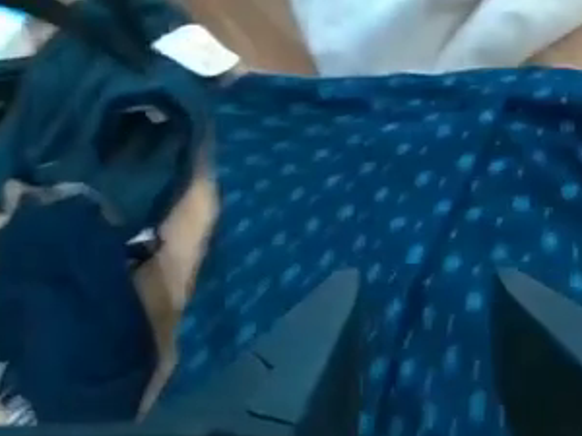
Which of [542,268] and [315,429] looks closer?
[315,429]

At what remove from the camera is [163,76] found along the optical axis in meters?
0.423

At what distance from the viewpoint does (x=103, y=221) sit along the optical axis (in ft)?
1.341

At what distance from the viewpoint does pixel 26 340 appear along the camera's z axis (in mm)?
382

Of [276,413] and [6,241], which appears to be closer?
[276,413]

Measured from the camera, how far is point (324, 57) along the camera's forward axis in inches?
13.75

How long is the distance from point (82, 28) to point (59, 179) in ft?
0.686

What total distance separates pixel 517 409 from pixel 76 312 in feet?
1.079

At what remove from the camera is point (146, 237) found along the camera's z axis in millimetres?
422

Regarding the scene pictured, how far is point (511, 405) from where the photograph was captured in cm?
9.1

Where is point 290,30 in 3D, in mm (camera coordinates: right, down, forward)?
(1, -128, 424)

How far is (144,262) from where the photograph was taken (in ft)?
1.409

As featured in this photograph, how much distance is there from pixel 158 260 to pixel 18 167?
0.136 metres

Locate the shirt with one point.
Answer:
(518,264)

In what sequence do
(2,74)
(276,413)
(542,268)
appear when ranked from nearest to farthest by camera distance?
(276,413)
(542,268)
(2,74)

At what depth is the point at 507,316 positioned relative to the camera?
9.0cm

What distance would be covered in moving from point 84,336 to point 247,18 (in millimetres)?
243

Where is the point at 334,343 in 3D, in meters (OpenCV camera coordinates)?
(0.006, 0.015, 0.076)
